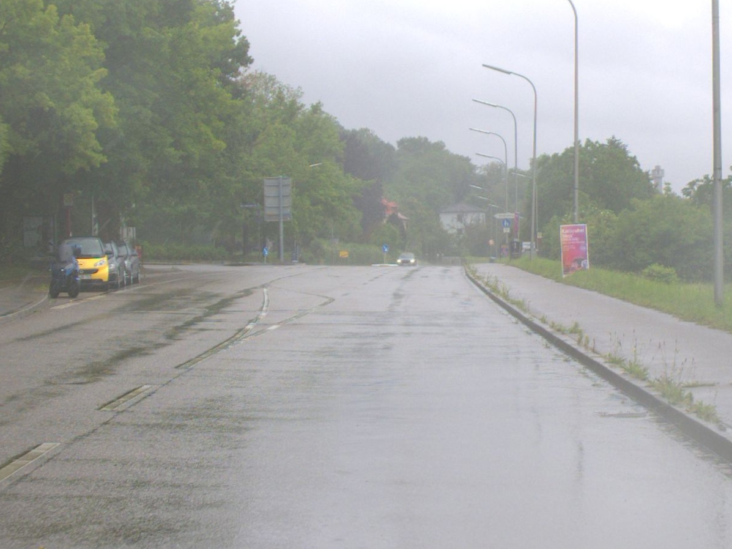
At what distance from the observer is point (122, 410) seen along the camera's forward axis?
17.9 metres

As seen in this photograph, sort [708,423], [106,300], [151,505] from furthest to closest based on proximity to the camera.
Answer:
[106,300] > [708,423] > [151,505]

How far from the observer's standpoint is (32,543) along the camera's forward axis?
10182 mm

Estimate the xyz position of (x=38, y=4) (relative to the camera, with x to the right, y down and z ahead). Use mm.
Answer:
(-9952, -8148, 63828)

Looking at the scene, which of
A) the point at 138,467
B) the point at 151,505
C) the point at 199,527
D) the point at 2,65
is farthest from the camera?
the point at 2,65

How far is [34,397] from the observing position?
1951cm

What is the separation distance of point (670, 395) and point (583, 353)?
8.76 m

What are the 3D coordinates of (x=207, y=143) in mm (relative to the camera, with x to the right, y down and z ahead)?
(-5859, -4783, 77432)

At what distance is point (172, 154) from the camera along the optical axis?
7616 centimetres

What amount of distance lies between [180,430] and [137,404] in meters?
2.27

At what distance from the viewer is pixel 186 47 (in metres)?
73.3

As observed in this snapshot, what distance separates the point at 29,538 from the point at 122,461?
3.66 m

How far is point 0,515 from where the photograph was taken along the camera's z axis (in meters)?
11.3

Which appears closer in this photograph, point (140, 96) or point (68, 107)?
point (68, 107)

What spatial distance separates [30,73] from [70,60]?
8.21 feet

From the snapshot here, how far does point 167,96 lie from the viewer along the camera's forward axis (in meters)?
73.9

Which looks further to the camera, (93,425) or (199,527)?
(93,425)

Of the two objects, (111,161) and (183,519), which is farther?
(111,161)

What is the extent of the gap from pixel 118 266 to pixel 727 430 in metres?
43.5

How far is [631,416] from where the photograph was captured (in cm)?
1803

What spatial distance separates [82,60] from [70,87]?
1.59 m

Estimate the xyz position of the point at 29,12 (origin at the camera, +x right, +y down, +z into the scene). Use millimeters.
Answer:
(-10063, -7797, 62826)

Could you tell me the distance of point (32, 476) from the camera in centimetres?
1310
